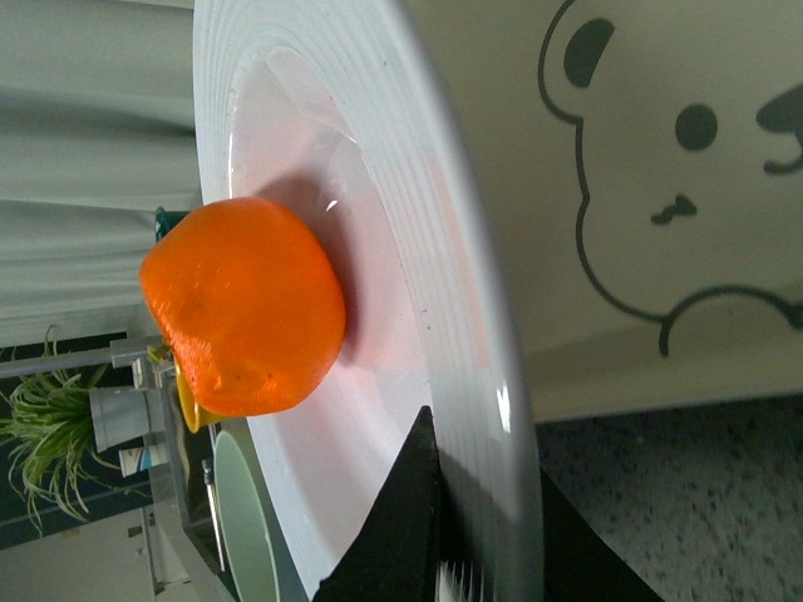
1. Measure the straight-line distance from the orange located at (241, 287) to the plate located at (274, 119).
Roughly 2.3 in
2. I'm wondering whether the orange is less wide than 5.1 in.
Yes
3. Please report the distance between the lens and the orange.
Roughly 5.6 in
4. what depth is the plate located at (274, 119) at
Roughly 6.3 in
